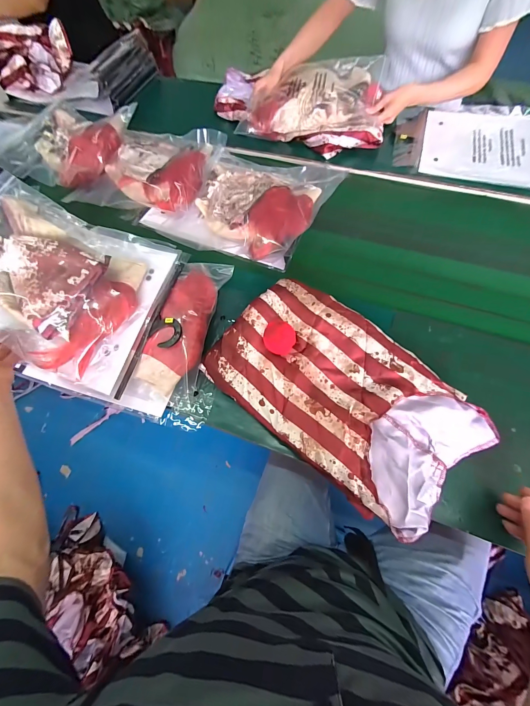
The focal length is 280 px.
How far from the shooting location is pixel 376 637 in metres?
0.307

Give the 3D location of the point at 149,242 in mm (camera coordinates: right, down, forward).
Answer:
(-224, -213, 552)

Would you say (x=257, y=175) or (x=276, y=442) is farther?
(x=257, y=175)

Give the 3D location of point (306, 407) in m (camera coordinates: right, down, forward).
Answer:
(0.064, 0.086, 0.444)

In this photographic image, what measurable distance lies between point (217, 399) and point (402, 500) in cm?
32.4

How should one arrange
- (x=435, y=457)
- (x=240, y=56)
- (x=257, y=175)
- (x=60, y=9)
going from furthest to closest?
(x=240, y=56)
(x=60, y=9)
(x=257, y=175)
(x=435, y=457)

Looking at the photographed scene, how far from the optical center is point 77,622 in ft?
2.448

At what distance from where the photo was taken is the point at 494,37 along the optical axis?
768mm

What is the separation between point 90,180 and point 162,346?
598mm

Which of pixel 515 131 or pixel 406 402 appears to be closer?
pixel 406 402

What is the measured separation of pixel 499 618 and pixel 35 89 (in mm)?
2272

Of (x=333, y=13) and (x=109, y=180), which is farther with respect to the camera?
(x=333, y=13)

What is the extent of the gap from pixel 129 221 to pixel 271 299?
479 millimetres

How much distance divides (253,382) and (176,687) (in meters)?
0.334

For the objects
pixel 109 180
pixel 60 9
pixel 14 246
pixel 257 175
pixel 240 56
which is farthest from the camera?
pixel 240 56

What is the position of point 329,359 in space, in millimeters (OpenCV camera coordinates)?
(107, 12, 479)

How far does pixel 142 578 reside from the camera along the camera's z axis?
0.995m

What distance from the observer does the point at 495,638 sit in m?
0.850

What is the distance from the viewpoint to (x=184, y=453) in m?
1.204

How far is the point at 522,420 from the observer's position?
497 mm

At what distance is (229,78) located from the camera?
3.030 ft

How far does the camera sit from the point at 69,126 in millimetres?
844

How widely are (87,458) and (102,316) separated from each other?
1.018 meters
